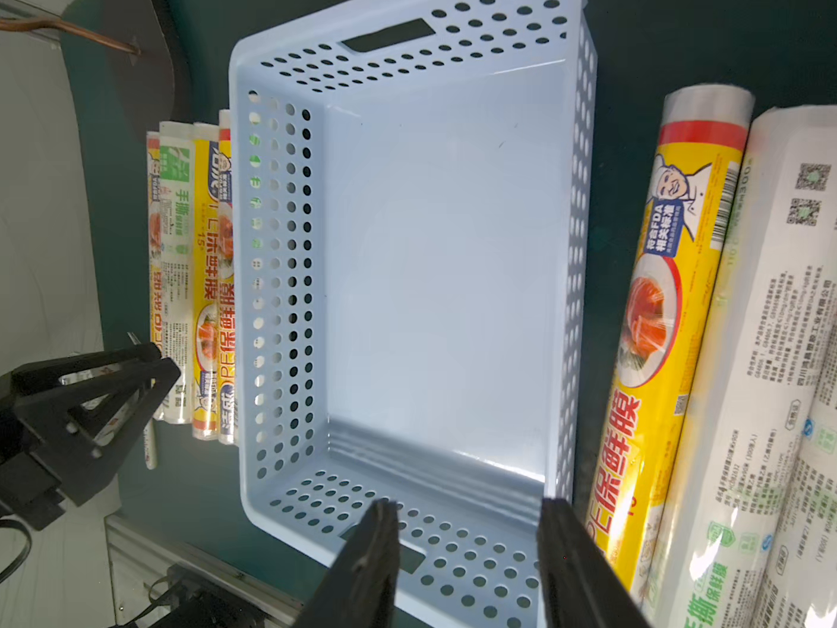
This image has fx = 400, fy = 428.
The side offset from the fingertips to the yellow roll at pixel (660, 334) works out to 4.0 inches right.
Looking down the gripper's axis, the fingertips are behind the yellow roll at pixel (660, 334) by 4.6 inches.
